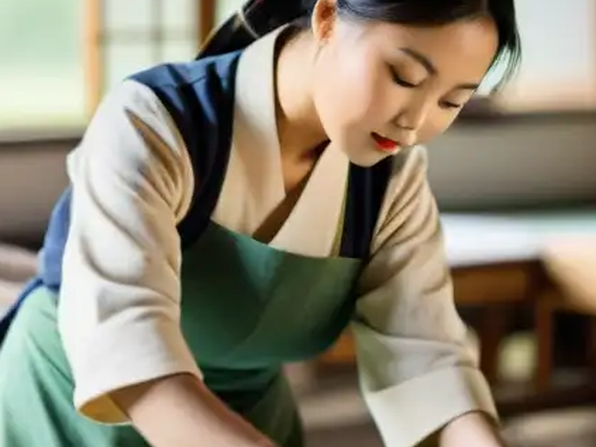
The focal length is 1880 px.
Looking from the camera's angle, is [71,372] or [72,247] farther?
[71,372]

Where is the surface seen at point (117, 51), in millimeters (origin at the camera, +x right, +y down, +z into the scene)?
(-588, -560, 6150)

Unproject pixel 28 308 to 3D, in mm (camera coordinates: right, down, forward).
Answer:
(-328, 103, 2314)

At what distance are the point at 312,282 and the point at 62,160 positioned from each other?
3.58 meters

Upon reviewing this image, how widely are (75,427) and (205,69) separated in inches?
18.3

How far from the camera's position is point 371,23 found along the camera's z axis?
1.79 metres

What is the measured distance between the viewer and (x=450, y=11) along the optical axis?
69.1 inches

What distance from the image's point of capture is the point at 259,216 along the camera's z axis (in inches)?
82.3

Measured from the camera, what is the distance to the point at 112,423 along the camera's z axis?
6.49 ft

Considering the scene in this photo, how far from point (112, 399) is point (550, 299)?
13.3ft

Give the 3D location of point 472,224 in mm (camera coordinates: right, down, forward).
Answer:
(580, 5, 6241)

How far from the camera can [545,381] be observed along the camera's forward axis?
598 cm

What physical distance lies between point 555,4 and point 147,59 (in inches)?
69.5

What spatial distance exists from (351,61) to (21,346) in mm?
683

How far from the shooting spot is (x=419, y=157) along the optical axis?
7.07ft

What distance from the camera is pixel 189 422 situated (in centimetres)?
177

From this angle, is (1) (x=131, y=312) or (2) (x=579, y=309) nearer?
(1) (x=131, y=312)

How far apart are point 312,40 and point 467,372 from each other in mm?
409

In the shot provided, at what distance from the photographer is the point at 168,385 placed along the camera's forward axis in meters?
1.79

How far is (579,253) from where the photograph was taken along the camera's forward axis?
566cm

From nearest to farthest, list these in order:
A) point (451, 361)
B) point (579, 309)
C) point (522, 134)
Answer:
point (451, 361)
point (579, 309)
point (522, 134)

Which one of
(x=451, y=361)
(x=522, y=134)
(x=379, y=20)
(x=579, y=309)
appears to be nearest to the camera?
(x=379, y=20)

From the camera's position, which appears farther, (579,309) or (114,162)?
(579,309)
